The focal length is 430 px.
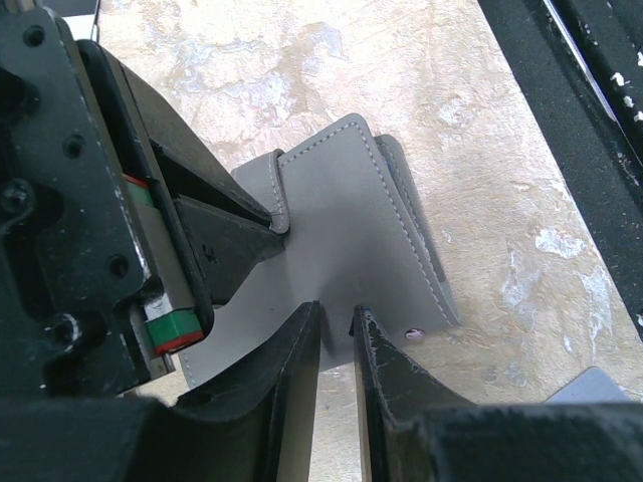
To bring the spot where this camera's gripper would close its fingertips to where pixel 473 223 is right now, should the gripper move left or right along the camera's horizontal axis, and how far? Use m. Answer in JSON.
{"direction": "right", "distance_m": 0.048}

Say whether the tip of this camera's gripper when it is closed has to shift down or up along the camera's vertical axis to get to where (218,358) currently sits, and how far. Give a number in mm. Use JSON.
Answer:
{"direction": "down", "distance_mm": 19}

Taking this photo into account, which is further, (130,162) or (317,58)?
(317,58)

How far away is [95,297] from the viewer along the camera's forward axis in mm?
68

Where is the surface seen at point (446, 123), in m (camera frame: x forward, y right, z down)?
(0.153, 0.045, -0.043)

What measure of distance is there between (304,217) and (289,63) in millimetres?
70

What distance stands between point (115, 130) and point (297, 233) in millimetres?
83

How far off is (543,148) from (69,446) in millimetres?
148

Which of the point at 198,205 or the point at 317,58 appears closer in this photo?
the point at 198,205

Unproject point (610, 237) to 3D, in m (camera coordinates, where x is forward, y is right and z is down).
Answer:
(0.143, 0.102, -0.001)

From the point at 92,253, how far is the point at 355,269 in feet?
0.31

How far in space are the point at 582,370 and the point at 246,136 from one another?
155 millimetres

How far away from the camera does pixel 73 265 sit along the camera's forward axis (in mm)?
69

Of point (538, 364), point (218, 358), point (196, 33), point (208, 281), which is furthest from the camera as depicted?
point (196, 33)

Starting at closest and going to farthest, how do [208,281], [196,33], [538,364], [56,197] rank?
[56,197], [208,281], [538,364], [196,33]

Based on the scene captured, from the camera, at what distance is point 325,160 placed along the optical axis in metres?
0.16

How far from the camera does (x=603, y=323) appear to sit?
12.7 centimetres

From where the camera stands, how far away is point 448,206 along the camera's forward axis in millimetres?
150

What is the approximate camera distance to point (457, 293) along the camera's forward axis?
14.7cm

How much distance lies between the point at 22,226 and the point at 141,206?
1.7 cm

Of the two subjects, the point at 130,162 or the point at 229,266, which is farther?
the point at 229,266

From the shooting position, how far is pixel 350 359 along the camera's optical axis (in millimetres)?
153

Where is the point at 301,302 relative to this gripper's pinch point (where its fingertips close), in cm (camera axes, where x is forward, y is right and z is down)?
(-0.5, -1.2, -0.5)

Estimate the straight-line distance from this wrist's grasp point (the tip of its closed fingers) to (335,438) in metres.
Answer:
0.05

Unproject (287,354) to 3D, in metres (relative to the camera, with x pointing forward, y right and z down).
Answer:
(0.098, -0.007, 0.026)

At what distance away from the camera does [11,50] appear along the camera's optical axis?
73 mm

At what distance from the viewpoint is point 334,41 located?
17.4 centimetres
